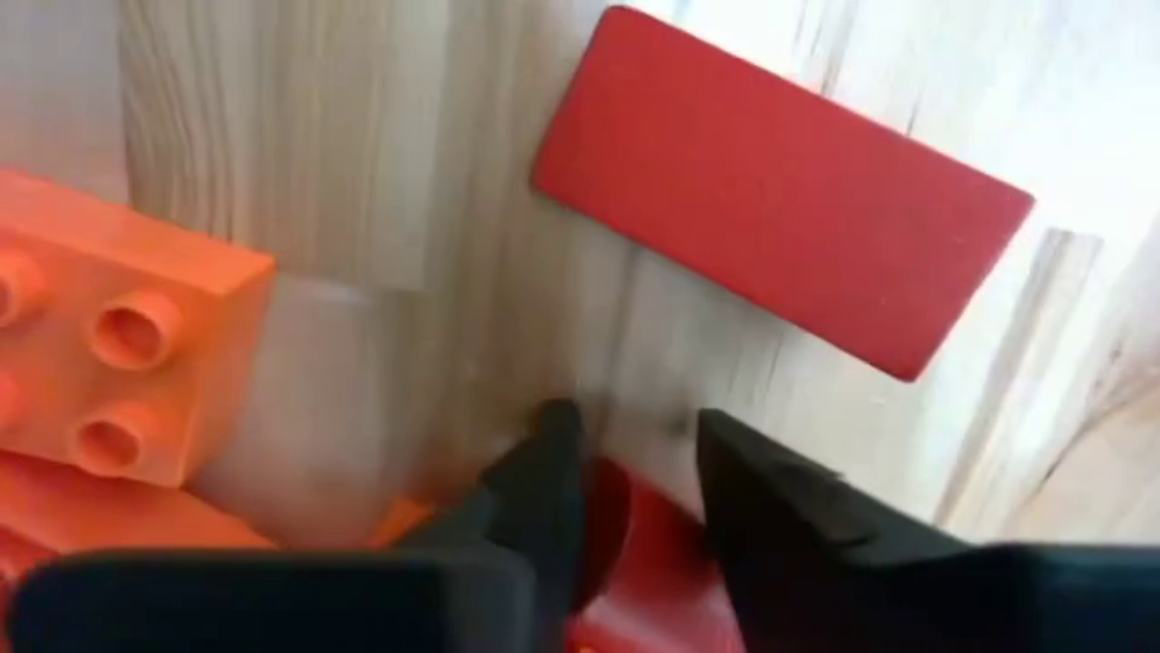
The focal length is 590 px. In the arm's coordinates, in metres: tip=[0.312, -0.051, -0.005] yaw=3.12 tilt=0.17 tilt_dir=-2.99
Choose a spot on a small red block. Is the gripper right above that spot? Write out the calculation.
Small red block: at (624, 543)
Going straight down, the gripper lands at: (644, 426)
Offset right in the image ≈ -0.010 m
Offset up in the image ≈ -0.004 m
Image right, in the arm's axes = (cos(yaw), sin(yaw)) = (cos(3.12), sin(3.12)) = (-1.000, 0.022)
Image up, in the arm's axes = (-sin(yaw), cos(yaw)) = (-0.022, -1.000)
Move = offset right × image right + offset up × image up = -0.010 × (-1.000, 0.022) + (-0.004) × (-0.022, -1.000) = (0.010, 0.004) m
Goal = tip + move = (0.312, -0.051) + (0.010, 0.004) = (0.322, -0.047) m
Distance to move = √(0.010² + 0.004²) = 0.011 m
Lined up (within 0.02 m)? 0.011 < 0.02, so yes
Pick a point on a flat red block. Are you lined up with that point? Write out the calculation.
Flat red block: at (782, 187)
Going straight down, the gripper lands at: (644, 426)
Offset right in the image ≈ 0.013 m
Offset up in the image ≈ 0.045 m
Image right, in the arm's axes = (cos(yaw), sin(yaw)) = (cos(3.12), sin(3.12)) = (-1.000, 0.022)
Image up, in the arm's axes = (-sin(yaw), cos(yaw)) = (-0.022, -1.000)
Move = offset right × image right + offset up × image up = 0.013 × (-1.000, 0.022) + 0.045 × (-0.022, -1.000) = (-0.014, -0.045) m
Goal = tip + move = (0.312, -0.051) + (-0.014, -0.045) = (0.298, -0.096) m
Distance to move = √((-0.014)² + (-0.045)²) = 0.047 m
Lined up (within 0.02 m)? 0.047 ≥ 0.02, so no
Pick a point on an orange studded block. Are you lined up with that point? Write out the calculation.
Orange studded block: at (109, 336)
Going straight down, the gripper lands at: (644, 426)
Offset right in the image ≈ -0.074 m
Offset up in the image ≈ 0.028 m
Image right, in the arm's axes = (cos(yaw), sin(yaw)) = (cos(3.12), sin(3.12)) = (-1.000, 0.022)
Image up, in the arm's axes = (-sin(yaw), cos(yaw)) = (-0.022, -1.000)
Move = offset right × image right + offset up × image up = -0.074 × (-1.000, 0.022) + 0.028 × (-0.022, -1.000) = (0.073, -0.030) m
Goal = tip + move = (0.312, -0.051) + (0.073, -0.030) = (0.385, -0.081) m
Distance to move = √(0.073² + (-0.030)²) = 0.079 m
Lined up (within 0.02 m)? 0.079 ≥ 0.02, so no
